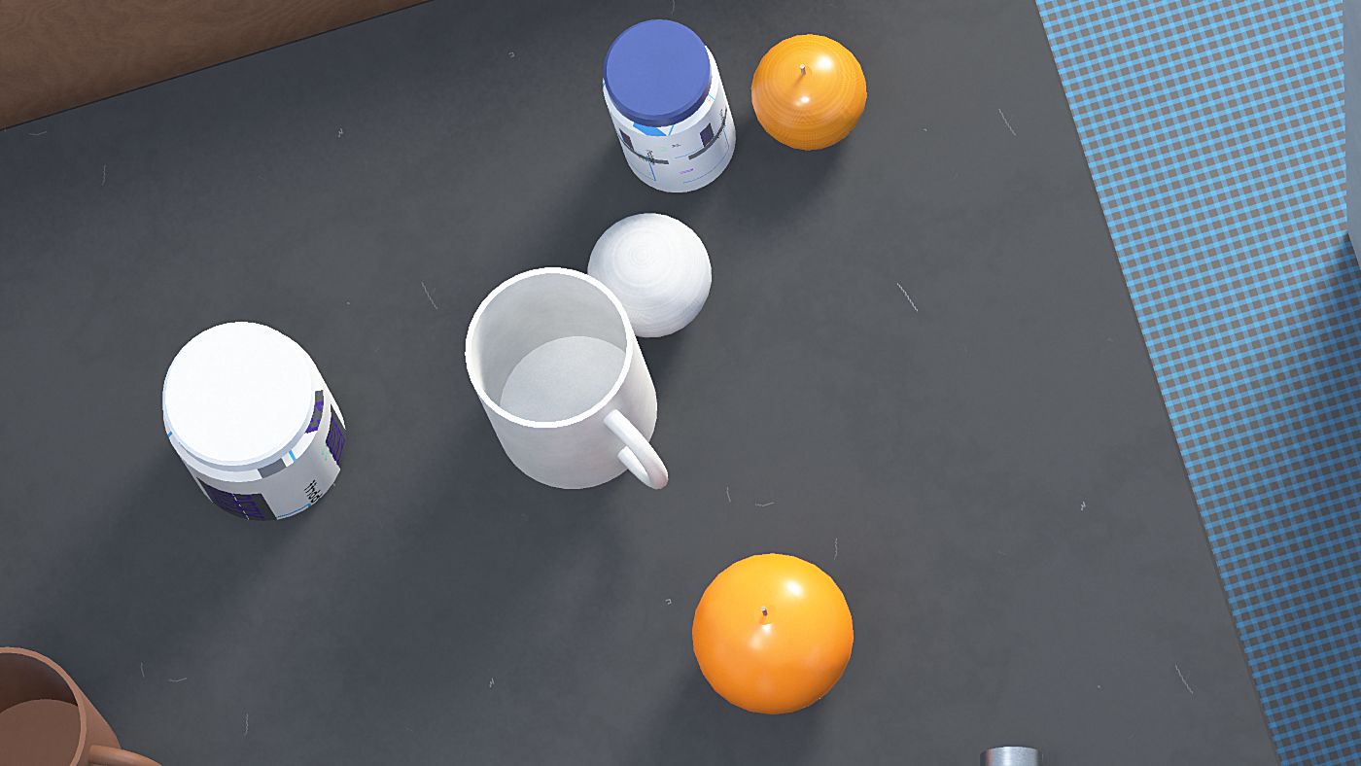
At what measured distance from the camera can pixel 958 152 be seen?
318.7cm

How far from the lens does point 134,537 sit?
3172 millimetres

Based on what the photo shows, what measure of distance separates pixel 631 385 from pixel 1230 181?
1092mm

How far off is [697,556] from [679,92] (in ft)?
0.817

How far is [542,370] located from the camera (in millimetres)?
3170

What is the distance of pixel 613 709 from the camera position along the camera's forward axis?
311.1cm

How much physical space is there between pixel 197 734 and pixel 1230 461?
1092 mm

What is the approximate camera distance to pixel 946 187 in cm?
318.1

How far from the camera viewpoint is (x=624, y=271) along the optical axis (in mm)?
3119

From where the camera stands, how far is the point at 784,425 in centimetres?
314.9

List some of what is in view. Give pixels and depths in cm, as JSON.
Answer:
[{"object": "mug", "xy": [564, 380], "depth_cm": 316.7}]

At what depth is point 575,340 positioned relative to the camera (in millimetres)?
3174

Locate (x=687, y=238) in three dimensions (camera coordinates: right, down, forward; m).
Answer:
(0.004, -0.077, 3.132)

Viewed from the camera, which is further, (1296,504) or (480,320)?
(1296,504)

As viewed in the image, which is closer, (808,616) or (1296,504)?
(808,616)

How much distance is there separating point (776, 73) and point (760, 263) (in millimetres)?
105

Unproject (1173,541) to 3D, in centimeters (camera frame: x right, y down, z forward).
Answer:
(26.1, 8.4, 310.4)
